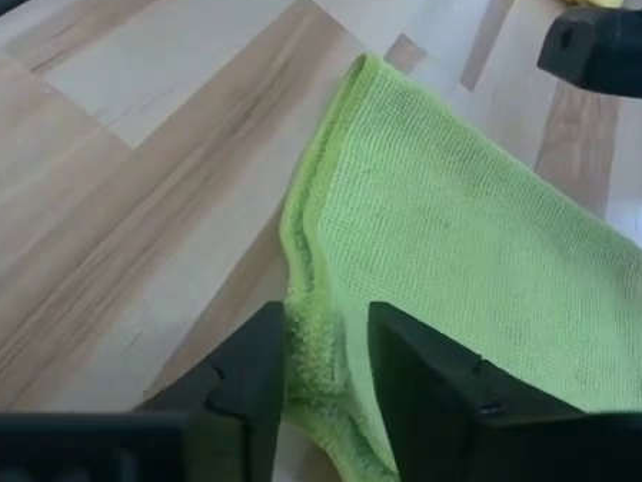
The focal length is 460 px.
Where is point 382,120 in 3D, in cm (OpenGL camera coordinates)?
(2.3, 4.6, -18.2)

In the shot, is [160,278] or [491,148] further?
[491,148]

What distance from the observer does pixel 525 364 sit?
0.169 metres

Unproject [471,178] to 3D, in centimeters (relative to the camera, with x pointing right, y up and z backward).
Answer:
(6.1, 2.6, -19.5)

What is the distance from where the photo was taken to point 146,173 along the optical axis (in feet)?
0.421

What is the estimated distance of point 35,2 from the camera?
13.1 cm

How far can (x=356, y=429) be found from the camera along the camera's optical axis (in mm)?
126

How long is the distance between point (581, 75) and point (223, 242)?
117 millimetres

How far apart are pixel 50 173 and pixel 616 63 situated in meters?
0.160

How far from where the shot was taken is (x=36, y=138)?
11.7cm

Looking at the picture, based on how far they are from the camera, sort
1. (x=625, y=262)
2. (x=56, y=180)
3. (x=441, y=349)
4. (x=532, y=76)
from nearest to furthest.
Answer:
(x=441, y=349), (x=56, y=180), (x=625, y=262), (x=532, y=76)

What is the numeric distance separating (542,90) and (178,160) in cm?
20.9

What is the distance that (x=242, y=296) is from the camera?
0.423 feet

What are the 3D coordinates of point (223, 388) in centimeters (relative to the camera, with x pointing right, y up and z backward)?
(-1.3, -2.0, -6.3)

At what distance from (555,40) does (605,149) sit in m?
0.132

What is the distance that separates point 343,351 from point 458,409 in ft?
0.244

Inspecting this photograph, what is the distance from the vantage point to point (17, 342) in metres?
0.098

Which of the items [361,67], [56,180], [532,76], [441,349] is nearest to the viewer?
[441,349]

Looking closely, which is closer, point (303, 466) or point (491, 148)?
point (303, 466)

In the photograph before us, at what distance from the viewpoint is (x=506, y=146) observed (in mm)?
220

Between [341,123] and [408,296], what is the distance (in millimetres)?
67

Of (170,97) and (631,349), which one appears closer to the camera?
(170,97)

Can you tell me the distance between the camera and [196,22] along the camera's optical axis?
158mm
